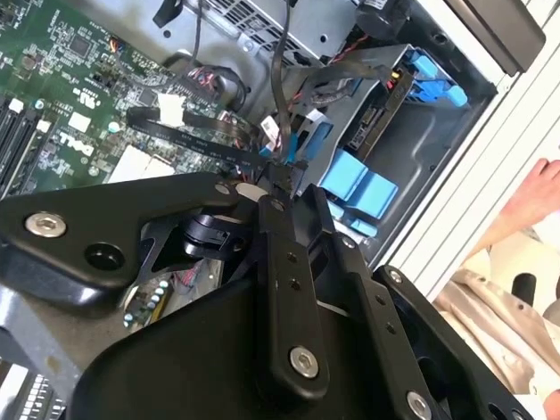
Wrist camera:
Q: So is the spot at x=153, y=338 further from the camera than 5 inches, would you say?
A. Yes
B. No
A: B
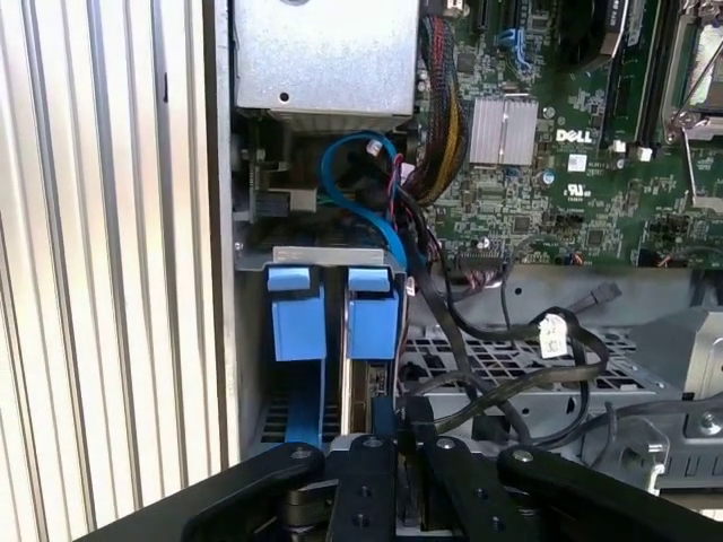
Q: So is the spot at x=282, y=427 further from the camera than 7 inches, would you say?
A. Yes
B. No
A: A
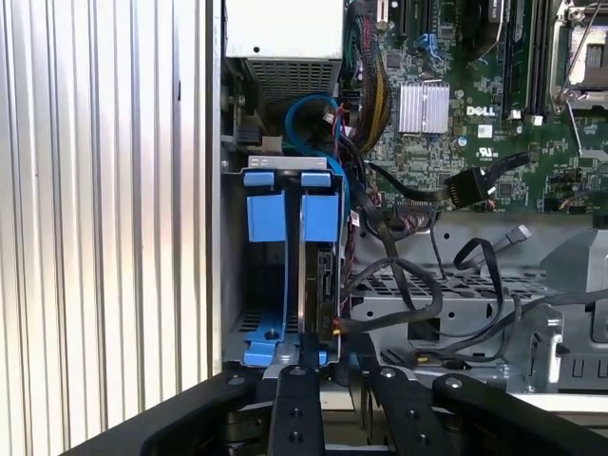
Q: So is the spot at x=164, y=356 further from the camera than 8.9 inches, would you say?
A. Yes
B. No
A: A
